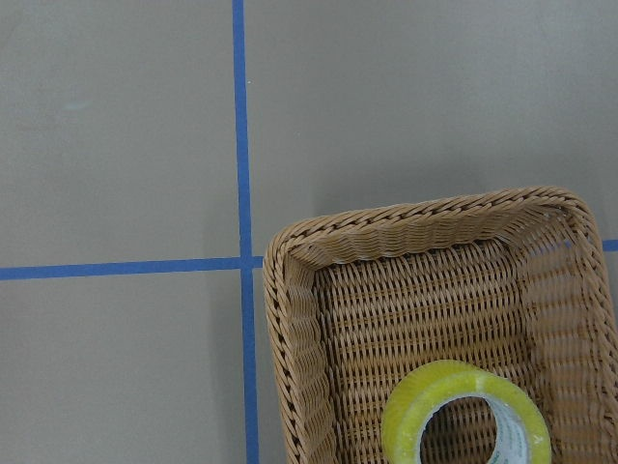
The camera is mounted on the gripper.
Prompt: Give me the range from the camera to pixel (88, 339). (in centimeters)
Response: 37.7 centimeters.

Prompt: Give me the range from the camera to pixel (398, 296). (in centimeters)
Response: 37.7 centimeters.

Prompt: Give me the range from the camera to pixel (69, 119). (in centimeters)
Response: 39.6 centimeters.

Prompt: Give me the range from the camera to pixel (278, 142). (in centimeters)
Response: 40.0 centimeters.

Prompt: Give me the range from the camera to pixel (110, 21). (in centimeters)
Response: 40.7 centimeters.

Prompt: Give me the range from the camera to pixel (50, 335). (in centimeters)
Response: 37.6 centimeters.

